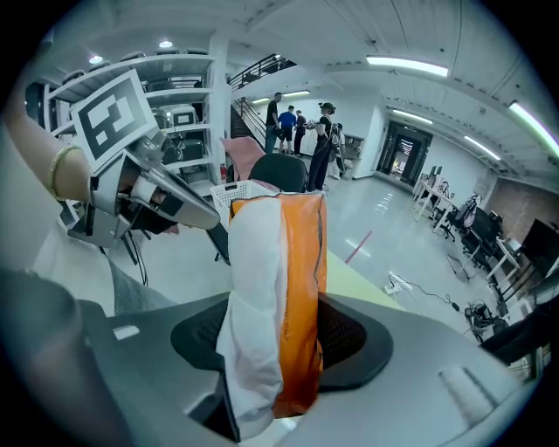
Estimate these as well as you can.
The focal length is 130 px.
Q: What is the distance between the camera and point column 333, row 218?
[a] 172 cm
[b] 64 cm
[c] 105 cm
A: [a] 172 cm
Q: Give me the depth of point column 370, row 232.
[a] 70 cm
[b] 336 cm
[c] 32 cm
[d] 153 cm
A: [d] 153 cm
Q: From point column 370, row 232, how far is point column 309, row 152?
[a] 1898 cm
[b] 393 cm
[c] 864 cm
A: [b] 393 cm
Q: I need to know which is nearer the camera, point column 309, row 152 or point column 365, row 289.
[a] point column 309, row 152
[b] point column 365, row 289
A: [b] point column 365, row 289
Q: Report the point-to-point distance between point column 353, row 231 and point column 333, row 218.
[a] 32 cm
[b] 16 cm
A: [a] 32 cm
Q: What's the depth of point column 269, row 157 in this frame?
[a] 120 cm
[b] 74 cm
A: [b] 74 cm
